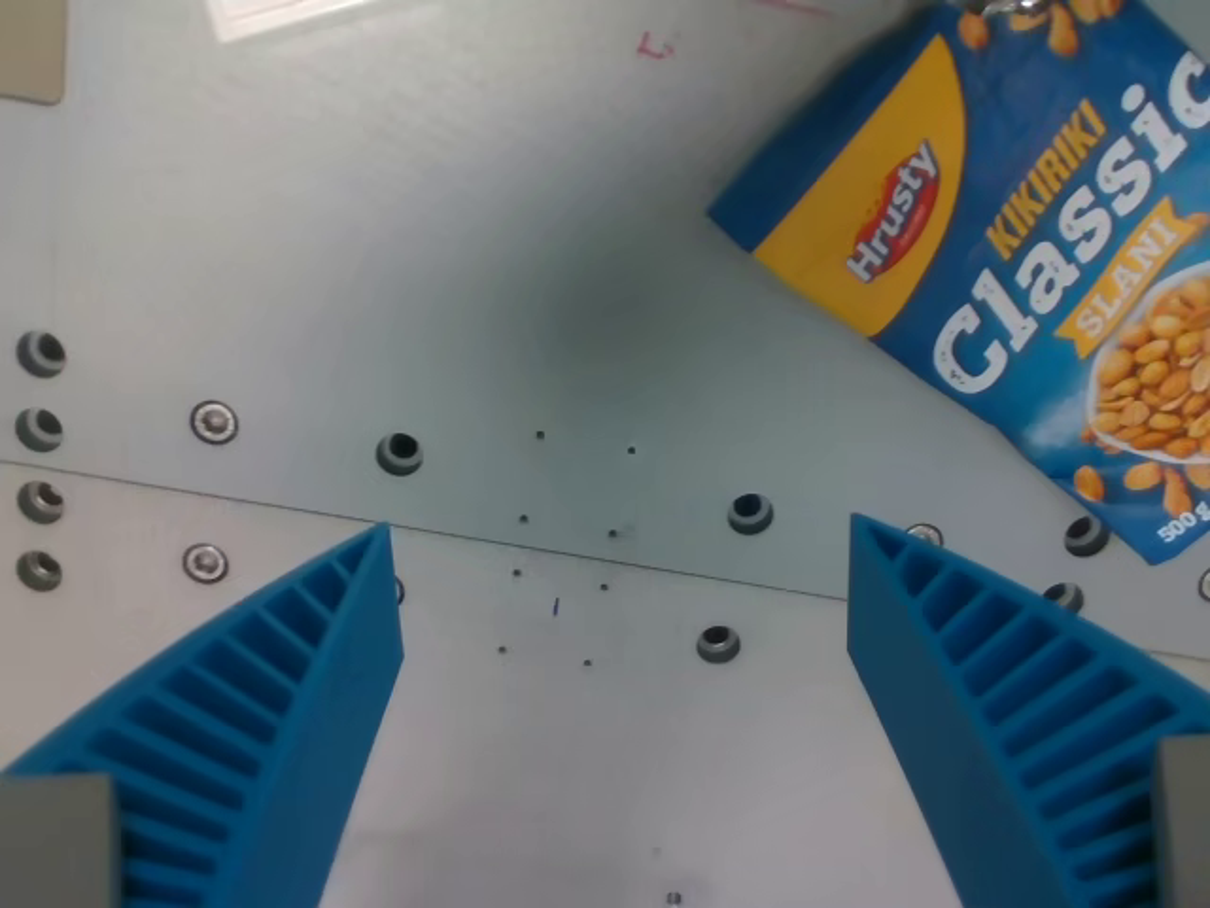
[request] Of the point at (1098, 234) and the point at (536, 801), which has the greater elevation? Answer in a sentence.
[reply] It's the point at (1098, 234).
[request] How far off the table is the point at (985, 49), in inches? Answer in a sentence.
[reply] Its height is 1.2 in.
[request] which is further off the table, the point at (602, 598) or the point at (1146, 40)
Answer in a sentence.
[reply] It's the point at (1146, 40).
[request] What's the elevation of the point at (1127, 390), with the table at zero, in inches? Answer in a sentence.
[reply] Its height is 1.1 in.
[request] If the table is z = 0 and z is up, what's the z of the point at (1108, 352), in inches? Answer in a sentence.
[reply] Its height is 1.2 in.
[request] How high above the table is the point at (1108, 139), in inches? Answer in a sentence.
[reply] It's 1.3 in up.
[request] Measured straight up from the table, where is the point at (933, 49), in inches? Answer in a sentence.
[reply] It's 1.2 in up.
